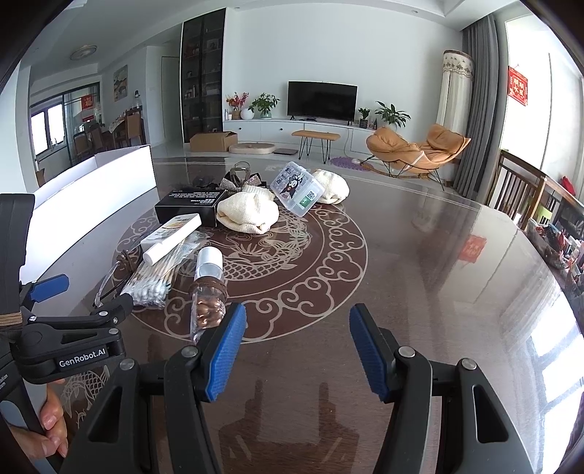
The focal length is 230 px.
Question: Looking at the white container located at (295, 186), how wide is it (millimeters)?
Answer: 58 millimeters.

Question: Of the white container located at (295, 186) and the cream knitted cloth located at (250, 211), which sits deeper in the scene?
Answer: The white container.

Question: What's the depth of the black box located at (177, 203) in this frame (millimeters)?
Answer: 286 millimeters.

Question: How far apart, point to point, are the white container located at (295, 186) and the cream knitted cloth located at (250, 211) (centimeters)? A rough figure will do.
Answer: 8 centimeters.

